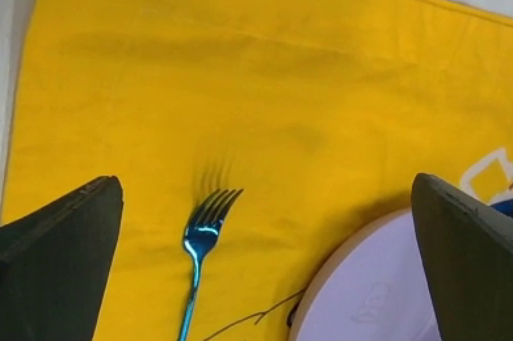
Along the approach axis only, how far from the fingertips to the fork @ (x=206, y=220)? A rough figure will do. 7 centimeters
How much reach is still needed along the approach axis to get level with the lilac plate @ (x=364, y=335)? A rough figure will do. 6 centimeters
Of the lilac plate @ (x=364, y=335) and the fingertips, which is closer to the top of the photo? The fingertips
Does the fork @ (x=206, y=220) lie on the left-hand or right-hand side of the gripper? Left
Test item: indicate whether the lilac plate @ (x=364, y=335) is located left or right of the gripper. Right
